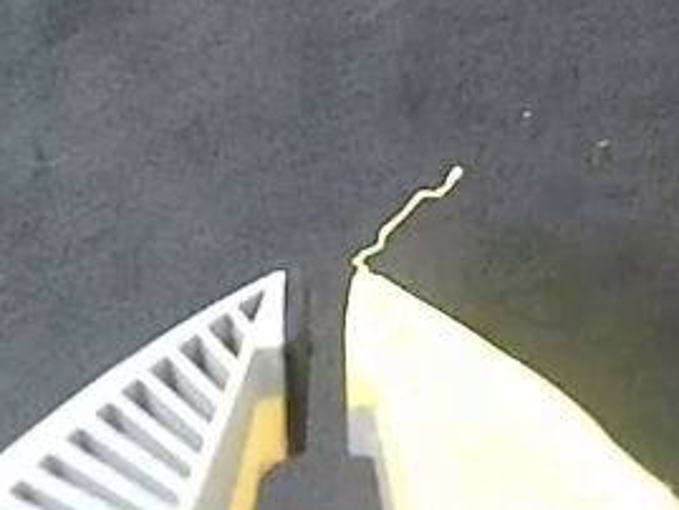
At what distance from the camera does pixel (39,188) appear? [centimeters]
approximately 17.1 centimeters
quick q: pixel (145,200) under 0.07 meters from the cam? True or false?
false
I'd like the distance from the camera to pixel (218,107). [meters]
approximately 0.165 meters
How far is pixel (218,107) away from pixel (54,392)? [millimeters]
approximately 47 millimeters
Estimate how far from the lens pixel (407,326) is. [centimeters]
approximately 12.2 centimeters
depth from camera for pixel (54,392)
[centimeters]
approximately 16.6 centimeters
